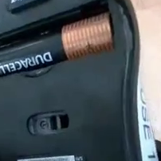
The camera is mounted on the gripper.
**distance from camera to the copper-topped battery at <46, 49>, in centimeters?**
8.0 cm

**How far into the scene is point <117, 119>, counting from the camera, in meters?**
0.073 m

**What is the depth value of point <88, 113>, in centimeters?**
7.5 cm

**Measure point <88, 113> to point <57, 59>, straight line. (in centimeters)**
1.9 cm

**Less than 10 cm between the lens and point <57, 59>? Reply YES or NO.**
YES

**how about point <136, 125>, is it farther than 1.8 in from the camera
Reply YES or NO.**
YES

